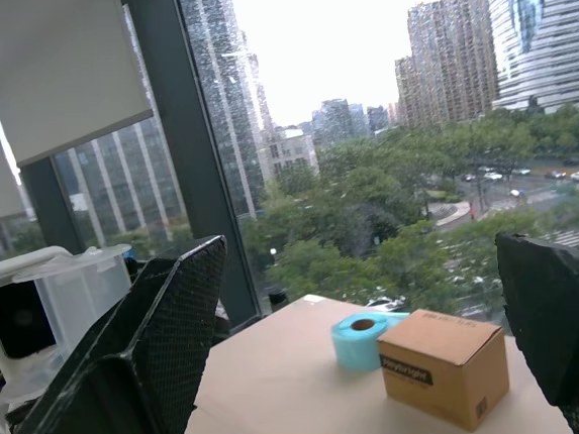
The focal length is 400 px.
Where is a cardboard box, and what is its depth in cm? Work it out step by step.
Location: (445, 364)
Opposite edges: (382, 335), (508, 389)
Size in pixels = √((508 - 382)² + (389 - 335)²) = 137 px
Actual size ≈ 15.3 cm
Depth = focal length · actual size / size in pixels = 400 · 15.3 / 137 = 44.7 cm
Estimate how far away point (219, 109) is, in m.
1.112
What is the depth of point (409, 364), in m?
0.459
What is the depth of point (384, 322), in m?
0.600
